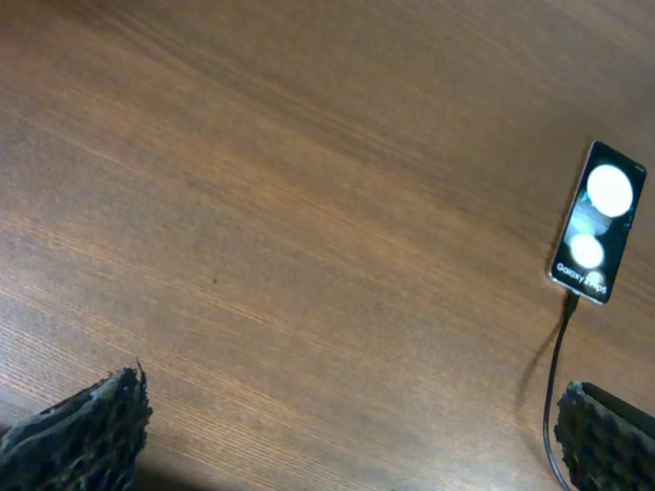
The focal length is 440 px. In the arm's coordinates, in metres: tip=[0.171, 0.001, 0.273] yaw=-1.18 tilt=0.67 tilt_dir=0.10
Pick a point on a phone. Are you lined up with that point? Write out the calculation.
Phone: at (590, 246)
Spot straight below the gripper: (283, 347)
Gap right in the picture ≈ 0.303 m
Gap up in the picture ≈ 0.099 m
Picture right, in the arm's axes = (cos(yaw), sin(yaw)) = (cos(-1.18), sin(-1.18)) = (0.381, -0.925)
Picture up, in the arm's axes = (-sin(yaw), cos(yaw)) = (0.925, 0.381)
Move = gap right × picture right + gap up × picture up = 0.303 × (0.381, -0.925) + 0.099 × (0.925, 0.381) = (0.207, -0.243) m
New position = tip + move = (0.171, 0.001) + (0.207, -0.243) = (0.378, -0.242) m
Length of the move = √(0.207² + (-0.243)²) = 0.319 m
Lined up (within 0.02 m)? 0.319 ≥ 0.02, so no
